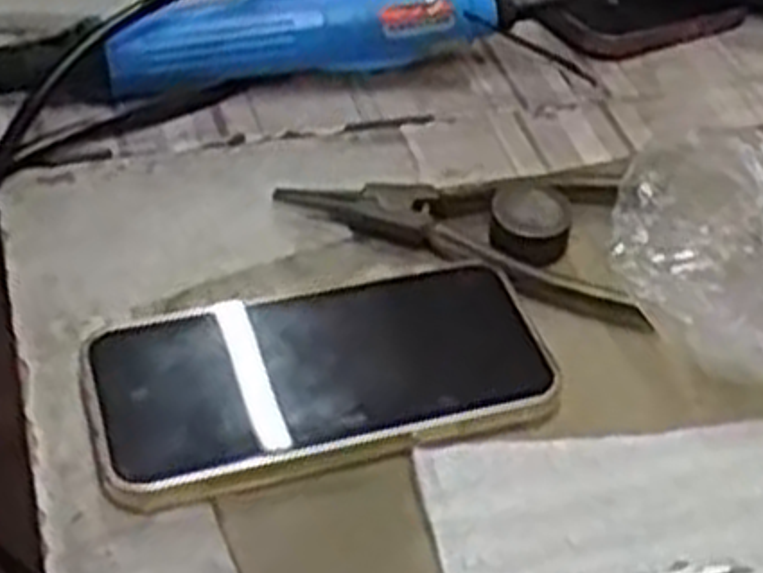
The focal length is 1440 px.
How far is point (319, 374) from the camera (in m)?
0.469
